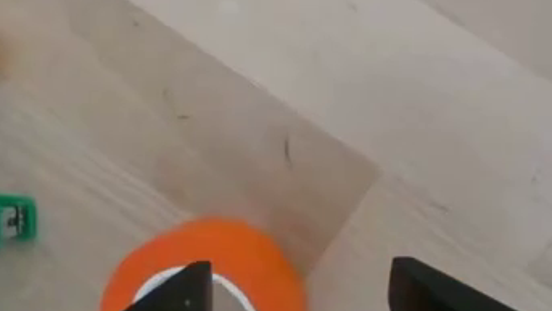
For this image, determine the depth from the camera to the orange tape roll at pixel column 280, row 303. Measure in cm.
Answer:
15 cm
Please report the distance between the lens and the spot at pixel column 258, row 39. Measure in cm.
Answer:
16 cm
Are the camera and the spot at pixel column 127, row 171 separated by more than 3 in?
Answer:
yes
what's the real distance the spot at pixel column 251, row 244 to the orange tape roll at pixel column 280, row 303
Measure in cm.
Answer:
2 cm
